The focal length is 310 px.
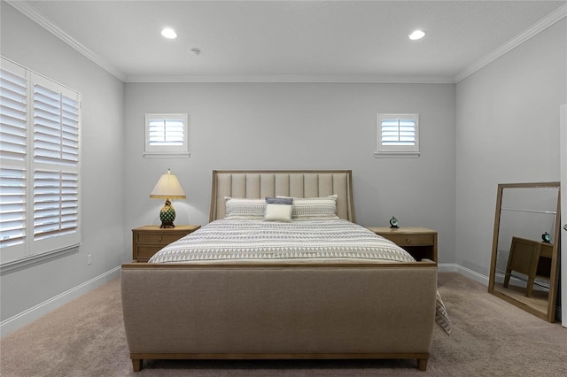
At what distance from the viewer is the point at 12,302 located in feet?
8.17

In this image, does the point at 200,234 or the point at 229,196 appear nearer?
the point at 200,234

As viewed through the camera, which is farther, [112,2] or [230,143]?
[230,143]

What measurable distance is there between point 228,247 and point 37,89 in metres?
2.34

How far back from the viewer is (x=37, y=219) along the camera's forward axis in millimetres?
2721

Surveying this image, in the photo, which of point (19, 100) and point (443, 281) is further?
point (443, 281)

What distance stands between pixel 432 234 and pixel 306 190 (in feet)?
5.40

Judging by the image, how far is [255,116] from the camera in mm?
4320

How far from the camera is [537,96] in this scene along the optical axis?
3025 millimetres

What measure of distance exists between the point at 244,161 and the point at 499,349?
11.0ft

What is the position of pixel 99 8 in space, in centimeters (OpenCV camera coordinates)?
(-159, -156, 264)

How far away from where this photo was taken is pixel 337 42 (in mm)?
3266

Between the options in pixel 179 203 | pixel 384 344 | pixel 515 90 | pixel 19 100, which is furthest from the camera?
pixel 179 203

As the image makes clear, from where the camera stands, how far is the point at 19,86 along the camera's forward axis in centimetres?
253

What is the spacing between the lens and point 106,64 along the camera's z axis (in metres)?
3.81

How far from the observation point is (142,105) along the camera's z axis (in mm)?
4309

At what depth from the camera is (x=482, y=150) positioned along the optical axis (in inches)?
150

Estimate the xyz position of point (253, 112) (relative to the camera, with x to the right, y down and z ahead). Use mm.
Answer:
(-419, -1069, 4320)

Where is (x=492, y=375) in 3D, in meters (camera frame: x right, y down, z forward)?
(1.27, 1.14, 1.87)

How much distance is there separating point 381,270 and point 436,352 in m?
0.87

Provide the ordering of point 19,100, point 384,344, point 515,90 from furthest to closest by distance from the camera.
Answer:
point 515,90
point 19,100
point 384,344

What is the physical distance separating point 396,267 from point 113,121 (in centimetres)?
390

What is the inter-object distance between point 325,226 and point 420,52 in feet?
7.57
